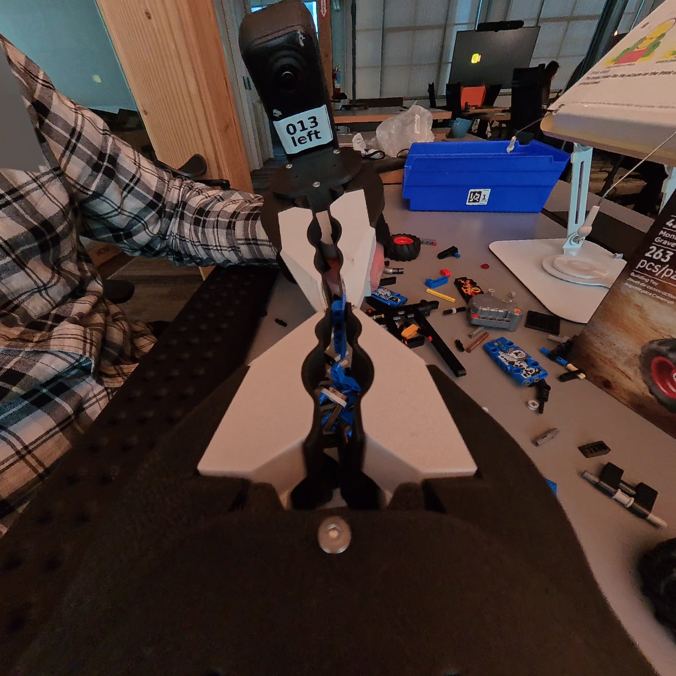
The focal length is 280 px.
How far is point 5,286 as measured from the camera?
0.759 feet

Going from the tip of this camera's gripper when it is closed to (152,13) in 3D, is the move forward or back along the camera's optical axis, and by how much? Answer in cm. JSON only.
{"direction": "forward", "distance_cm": 39.6}

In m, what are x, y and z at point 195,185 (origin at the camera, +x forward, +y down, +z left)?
(0.401, -0.216, 0.201)

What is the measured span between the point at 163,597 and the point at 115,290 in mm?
691

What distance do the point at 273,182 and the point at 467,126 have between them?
1.49m

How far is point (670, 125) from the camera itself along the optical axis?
0.737 feet

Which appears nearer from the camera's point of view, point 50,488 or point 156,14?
point 50,488

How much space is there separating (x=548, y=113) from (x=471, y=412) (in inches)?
20.82

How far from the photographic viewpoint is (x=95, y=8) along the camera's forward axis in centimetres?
212.4

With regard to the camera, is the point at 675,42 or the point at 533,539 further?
the point at 675,42

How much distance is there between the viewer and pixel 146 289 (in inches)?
73.03

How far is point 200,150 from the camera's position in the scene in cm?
69.3

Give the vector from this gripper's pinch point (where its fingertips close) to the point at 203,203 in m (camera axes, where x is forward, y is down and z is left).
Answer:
(0.218, -0.161, 0.176)

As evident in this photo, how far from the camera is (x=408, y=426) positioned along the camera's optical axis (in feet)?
0.24

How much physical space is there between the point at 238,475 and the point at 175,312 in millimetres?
1827

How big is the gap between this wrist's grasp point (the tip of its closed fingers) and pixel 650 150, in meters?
0.33

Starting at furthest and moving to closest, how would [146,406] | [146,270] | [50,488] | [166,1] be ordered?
[146,270], [166,1], [146,406], [50,488]

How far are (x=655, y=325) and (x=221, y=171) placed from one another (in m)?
0.85

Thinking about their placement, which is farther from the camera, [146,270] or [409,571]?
[146,270]

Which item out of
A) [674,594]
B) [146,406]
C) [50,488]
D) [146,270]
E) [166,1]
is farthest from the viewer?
[146,270]

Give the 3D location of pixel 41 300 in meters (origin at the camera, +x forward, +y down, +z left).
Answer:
(0.256, -0.034, 0.268)

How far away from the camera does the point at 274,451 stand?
0.07m

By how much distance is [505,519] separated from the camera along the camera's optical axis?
5.5 centimetres

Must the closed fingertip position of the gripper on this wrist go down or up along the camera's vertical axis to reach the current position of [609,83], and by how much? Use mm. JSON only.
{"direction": "up", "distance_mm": 275}

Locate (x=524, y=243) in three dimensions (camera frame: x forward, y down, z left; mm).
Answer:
(469, -157, -308)

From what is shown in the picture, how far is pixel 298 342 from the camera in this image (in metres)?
0.10

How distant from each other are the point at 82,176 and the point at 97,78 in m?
3.18
